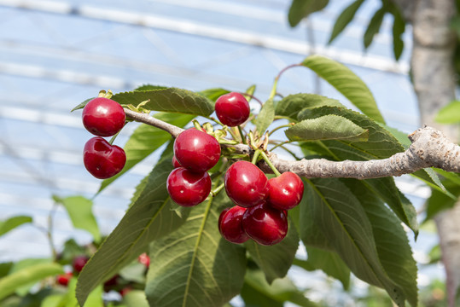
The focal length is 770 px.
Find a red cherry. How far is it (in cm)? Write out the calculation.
Location: (246, 184)
Opposite edges: (231, 165), (260, 203)
Apparent size = √((260 - 231)² + (203 - 165)²) = 48 px
True size ≈ 2.4 cm
Depth = focal length · true size / apparent size = 770 · 2.4 / 48 = 38.5 cm
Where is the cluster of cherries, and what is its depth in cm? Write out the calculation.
Location: (195, 177)
Opposite edges: (83, 116), (291, 208)
Apparent size = √((291 - 83)² + (208 - 116)²) = 227 px
True size ≈ 11.5 cm
Depth = focal length · true size / apparent size = 770 · 11.5 / 227 = 39.0 cm
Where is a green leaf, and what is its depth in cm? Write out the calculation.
Location: (366, 153)
Opposite edges: (327, 107), (417, 229)
Apparent size = √((417 - 327)² + (229 - 107)²) = 152 px
True size ≈ 8.8 cm
Depth = focal length · true size / apparent size = 770 · 8.8 / 152 = 44.6 cm
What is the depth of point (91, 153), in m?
0.39
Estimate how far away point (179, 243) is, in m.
0.53
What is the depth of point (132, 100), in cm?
41.6
